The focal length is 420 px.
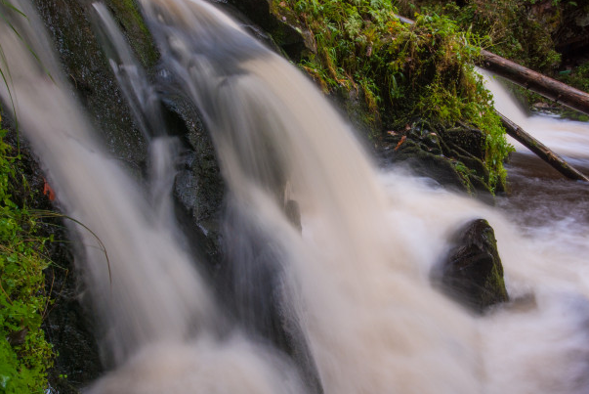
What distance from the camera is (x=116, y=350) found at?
7.90 ft

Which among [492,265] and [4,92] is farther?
[492,265]

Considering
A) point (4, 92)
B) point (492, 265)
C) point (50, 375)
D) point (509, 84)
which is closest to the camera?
point (50, 375)

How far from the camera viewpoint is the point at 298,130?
12.3 feet

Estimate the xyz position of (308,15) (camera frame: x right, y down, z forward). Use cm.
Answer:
(17, -211, 470)

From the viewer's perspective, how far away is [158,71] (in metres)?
3.31

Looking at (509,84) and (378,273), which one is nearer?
(378,273)

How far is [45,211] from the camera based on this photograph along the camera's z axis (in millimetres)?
2104

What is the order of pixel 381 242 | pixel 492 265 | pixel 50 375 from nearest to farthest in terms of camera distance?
pixel 50 375, pixel 492 265, pixel 381 242

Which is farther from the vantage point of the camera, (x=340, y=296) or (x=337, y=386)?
(x=340, y=296)

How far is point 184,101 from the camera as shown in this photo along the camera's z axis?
314cm

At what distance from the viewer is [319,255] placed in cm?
320

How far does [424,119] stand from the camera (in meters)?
4.83

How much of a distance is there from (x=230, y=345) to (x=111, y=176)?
1.23 metres

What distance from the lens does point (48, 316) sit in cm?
210

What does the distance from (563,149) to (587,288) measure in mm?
4244

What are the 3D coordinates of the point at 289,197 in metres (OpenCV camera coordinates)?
(-0.02, -0.01, 3.49)

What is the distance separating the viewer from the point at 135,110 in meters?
2.99

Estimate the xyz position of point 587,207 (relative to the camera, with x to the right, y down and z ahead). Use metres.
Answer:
(3.16, 0.12, 4.21)

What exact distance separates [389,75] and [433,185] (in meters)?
1.54

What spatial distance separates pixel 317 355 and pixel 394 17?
4471mm

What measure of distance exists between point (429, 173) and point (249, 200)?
2313 millimetres

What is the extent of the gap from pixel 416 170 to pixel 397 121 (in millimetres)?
823
